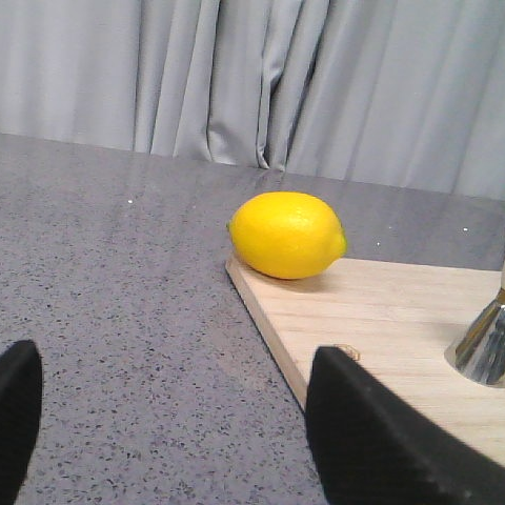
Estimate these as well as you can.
The lemon — left of the gripper or not?
No.
Euclidean distance, fingertips → the jigger in centimetres? Round it. Tell me briefly.
The gap is 29 cm.
Tell me the along-axis distance from the gripper's tips to the lemon. Answer in centimetres. Round it. Tell me briefly.
Close to 25 cm.
